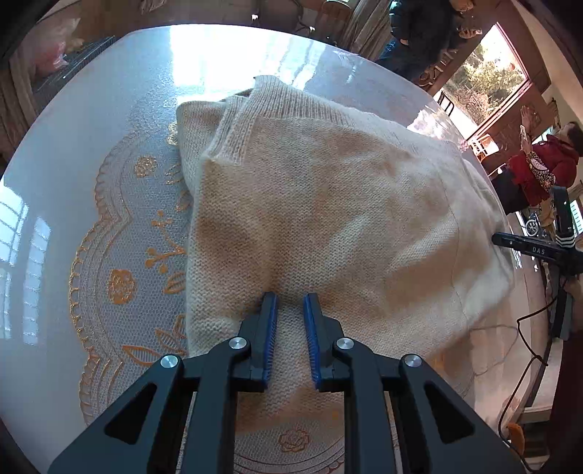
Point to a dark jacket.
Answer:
(419, 37)

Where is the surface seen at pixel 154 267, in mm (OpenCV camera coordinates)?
(-86, 15, 126)

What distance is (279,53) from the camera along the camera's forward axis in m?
0.30

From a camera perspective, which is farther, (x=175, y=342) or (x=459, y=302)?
(x=459, y=302)

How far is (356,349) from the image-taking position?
0.07 meters

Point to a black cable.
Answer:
(520, 329)

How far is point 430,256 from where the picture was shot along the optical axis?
14.5cm

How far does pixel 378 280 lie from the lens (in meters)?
0.13

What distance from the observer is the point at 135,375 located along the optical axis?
0.09 meters

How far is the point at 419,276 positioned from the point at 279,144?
136mm

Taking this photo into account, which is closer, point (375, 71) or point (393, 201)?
point (393, 201)

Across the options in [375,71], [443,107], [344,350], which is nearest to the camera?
[344,350]

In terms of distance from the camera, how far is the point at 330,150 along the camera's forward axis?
14.6cm

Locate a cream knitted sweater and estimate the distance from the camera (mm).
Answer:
(328,204), 134 mm

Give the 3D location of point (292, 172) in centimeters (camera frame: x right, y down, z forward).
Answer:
(0.4, -4.4, 13.3)

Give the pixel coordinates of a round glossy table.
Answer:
(73, 146)

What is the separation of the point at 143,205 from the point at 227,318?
107mm

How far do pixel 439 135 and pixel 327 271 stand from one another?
49.4 cm

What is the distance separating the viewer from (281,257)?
0.12m

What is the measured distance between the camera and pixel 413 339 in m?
0.13

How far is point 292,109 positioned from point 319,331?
0.15 meters
